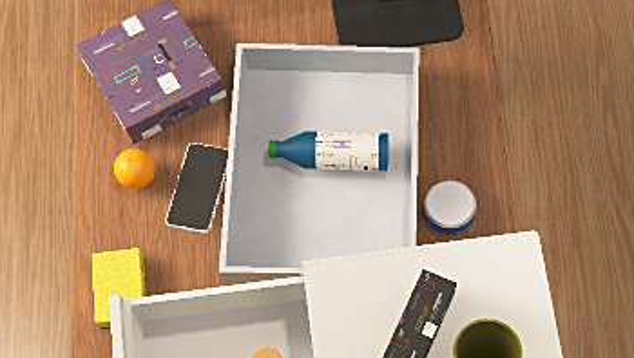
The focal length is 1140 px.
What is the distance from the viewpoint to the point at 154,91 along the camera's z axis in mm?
1915

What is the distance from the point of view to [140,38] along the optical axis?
195.7cm

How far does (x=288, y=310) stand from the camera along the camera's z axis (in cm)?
141.6

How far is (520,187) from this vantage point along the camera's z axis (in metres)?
2.873

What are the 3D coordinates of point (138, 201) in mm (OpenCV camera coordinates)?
(-287, 38, 1902)

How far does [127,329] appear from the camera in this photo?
1.350 m

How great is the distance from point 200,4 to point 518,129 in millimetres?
1161

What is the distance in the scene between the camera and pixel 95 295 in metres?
1.803

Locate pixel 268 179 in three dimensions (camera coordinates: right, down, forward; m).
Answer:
(-0.078, 0.002, 1.901)

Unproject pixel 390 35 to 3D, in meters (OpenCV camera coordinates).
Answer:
(0.128, -0.249, 1.991)

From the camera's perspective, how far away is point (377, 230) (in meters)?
1.852

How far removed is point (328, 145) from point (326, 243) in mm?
157

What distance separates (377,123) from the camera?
1.931 m

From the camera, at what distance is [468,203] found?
1827 mm

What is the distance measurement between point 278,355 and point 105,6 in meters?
0.922
